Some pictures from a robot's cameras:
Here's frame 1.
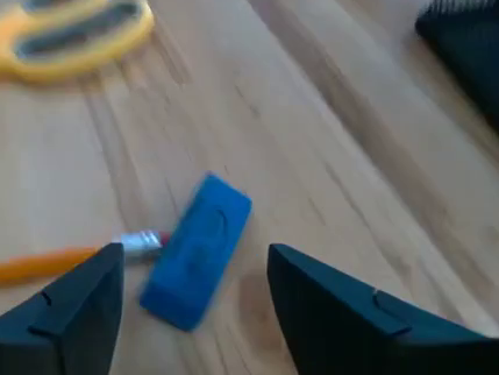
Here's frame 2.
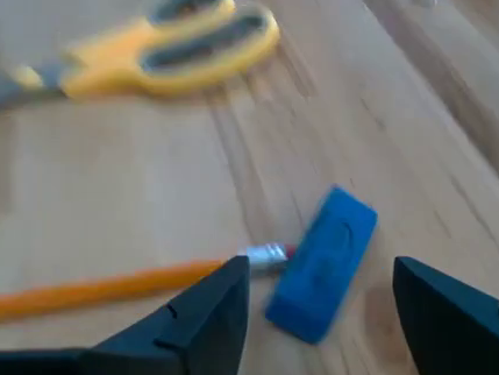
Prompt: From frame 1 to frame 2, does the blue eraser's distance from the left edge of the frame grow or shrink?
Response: Grow.

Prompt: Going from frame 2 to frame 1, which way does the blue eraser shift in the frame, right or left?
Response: Left.

